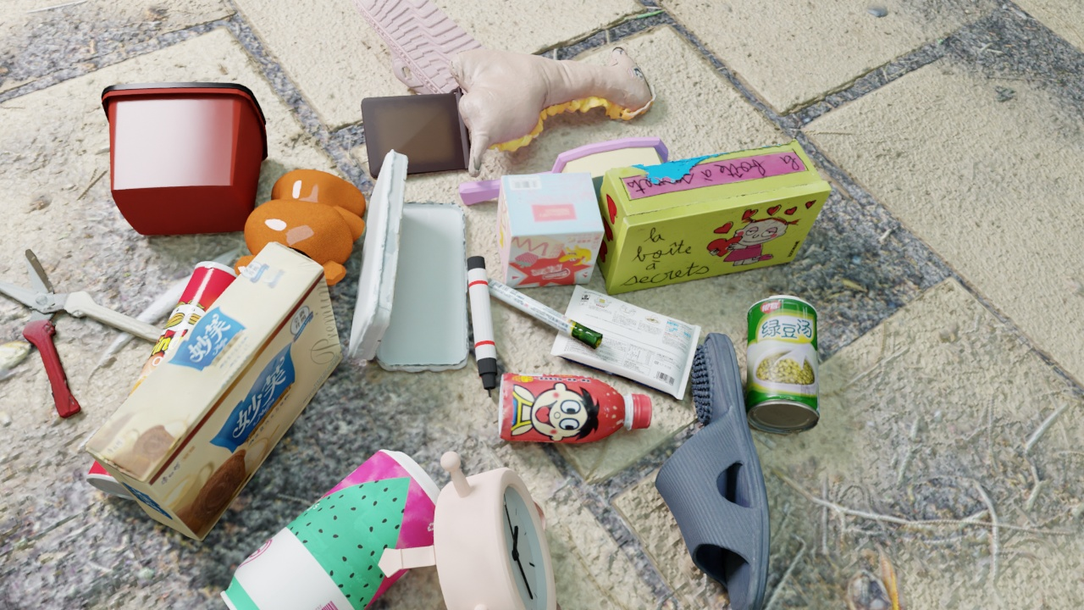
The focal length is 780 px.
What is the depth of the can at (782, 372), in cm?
75.4
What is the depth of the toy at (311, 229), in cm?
76.1
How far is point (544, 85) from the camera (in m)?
0.868
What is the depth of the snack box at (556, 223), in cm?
79.1
